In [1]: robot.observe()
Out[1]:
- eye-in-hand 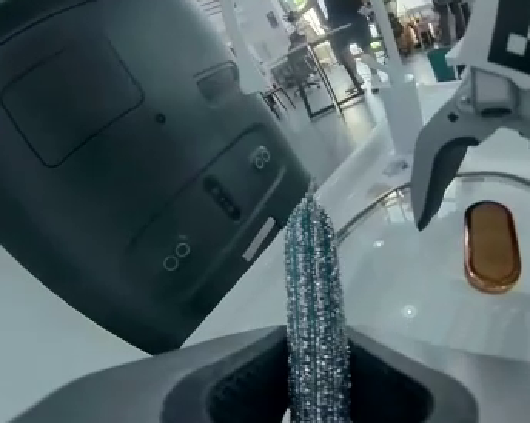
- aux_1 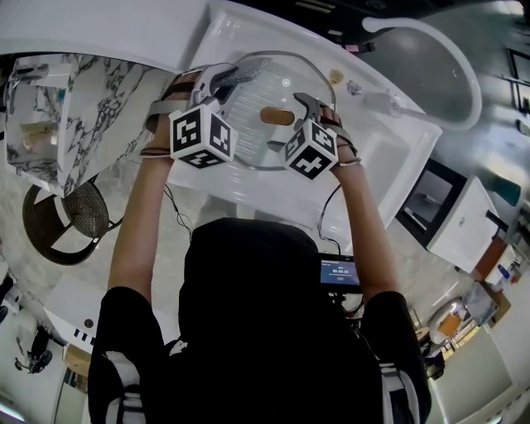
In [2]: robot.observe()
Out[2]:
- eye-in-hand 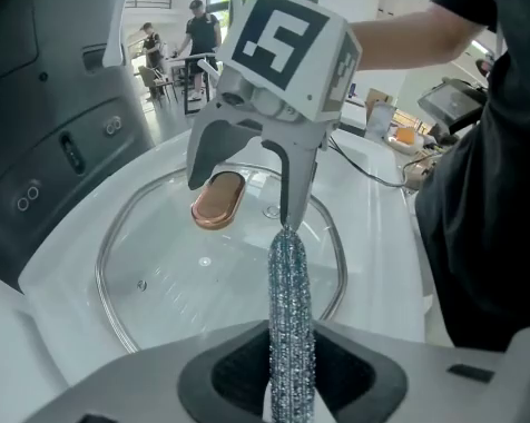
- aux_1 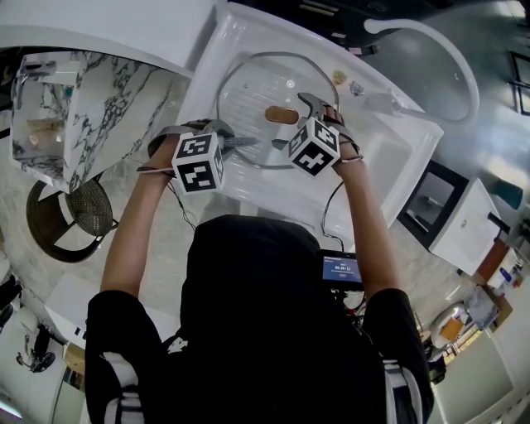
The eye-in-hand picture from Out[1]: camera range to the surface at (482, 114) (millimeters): 87
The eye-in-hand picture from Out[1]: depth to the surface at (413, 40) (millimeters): 2647
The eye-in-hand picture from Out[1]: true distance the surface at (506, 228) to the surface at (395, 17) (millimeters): 4540
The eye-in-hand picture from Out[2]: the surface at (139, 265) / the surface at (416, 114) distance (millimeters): 4850
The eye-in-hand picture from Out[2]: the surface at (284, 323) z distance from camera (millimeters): 70
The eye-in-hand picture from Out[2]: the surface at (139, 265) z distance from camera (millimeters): 177
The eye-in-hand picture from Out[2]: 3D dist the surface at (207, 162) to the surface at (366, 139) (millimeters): 484
